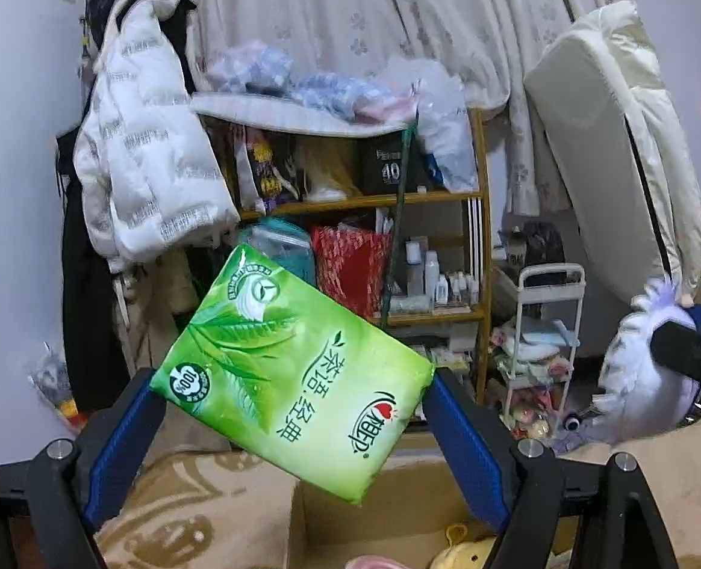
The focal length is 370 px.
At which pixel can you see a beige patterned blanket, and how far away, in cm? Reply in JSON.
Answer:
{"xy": [192, 542], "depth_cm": 32.0}

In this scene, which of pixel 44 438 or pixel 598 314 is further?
pixel 598 314

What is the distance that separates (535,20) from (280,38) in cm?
88.7

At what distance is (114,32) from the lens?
2.237ft

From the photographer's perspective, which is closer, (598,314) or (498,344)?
(498,344)

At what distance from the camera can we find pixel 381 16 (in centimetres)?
103.9

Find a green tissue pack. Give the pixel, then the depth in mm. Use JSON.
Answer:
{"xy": [294, 367], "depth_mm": 99}

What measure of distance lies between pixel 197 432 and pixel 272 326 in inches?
42.26

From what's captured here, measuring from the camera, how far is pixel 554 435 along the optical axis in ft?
3.02

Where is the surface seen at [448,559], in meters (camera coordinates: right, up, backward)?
(0.103, -0.256, -0.269)

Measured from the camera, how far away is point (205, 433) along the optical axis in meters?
0.99

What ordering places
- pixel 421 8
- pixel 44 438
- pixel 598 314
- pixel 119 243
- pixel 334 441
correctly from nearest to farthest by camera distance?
pixel 334 441, pixel 119 243, pixel 44 438, pixel 421 8, pixel 598 314

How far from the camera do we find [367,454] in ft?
0.33

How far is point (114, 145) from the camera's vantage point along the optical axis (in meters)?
0.60

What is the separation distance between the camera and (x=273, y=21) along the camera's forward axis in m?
1.02

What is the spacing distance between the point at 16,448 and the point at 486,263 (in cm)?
141.8

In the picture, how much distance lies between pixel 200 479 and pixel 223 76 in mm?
943

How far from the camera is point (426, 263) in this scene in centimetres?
106.7

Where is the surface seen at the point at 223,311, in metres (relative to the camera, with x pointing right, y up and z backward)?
(-0.035, -0.008, -0.099)
